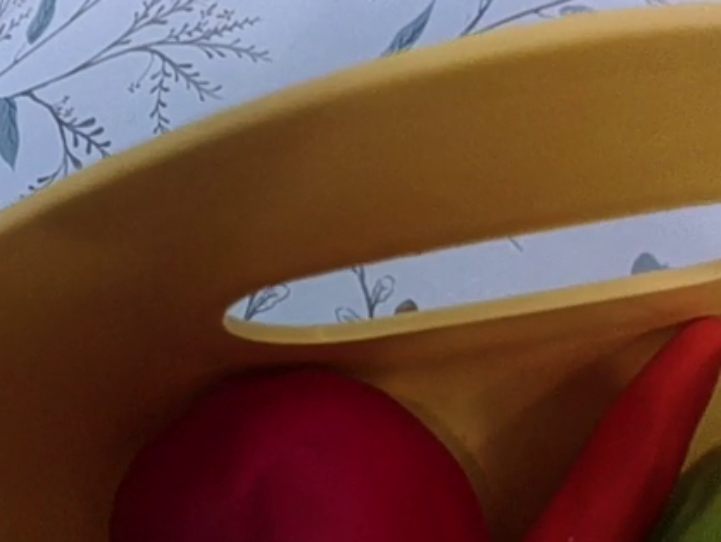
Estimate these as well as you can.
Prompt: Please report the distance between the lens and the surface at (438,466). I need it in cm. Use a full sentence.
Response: The surface at (438,466) sits 9.9 cm from the camera.

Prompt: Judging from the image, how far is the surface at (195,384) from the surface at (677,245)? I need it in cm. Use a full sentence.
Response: The 3D distance between the surface at (195,384) and the surface at (677,245) comes to 12.1 cm.

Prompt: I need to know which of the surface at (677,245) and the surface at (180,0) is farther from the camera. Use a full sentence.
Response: Checking the surface at (677,245) against the surface at (180,0), the farther from the camera turns out to be the surface at (180,0).

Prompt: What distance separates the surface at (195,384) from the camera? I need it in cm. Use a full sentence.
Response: The camera depth at the surface at (195,384) is 9.9 cm.

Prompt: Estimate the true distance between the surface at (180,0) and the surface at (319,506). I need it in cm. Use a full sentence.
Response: Measured in 3D, the distance from the surface at (180,0) to the surface at (319,506) is 18.1 cm.

